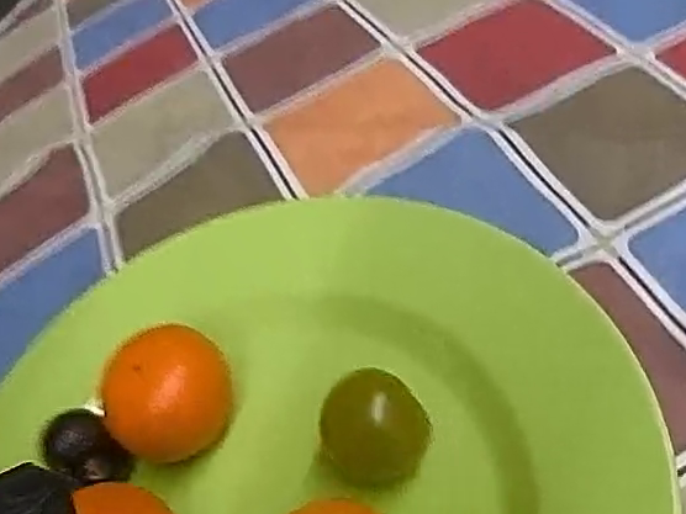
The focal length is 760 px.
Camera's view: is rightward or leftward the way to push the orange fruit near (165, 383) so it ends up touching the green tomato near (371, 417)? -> rightward
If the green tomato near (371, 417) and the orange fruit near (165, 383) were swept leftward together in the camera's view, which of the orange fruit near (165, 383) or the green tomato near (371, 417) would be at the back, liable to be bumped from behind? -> the green tomato
